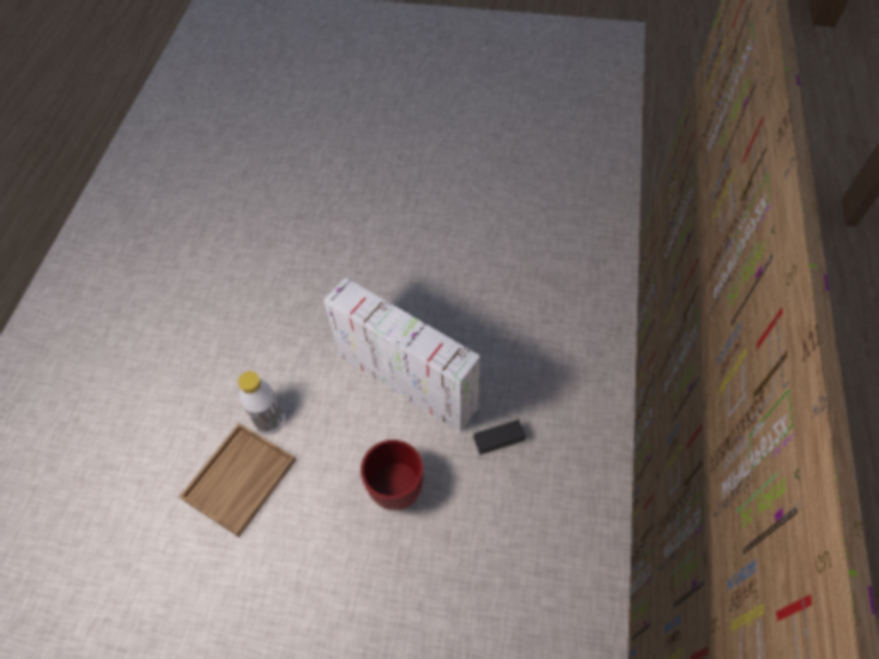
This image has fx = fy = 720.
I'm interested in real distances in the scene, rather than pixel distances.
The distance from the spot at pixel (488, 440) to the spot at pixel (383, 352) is 205 mm.
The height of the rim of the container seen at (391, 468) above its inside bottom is 68 mm.
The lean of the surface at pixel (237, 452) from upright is 89 deg.
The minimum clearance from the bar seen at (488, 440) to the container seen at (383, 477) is 92 mm.
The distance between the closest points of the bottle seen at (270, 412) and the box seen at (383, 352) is 129 mm.
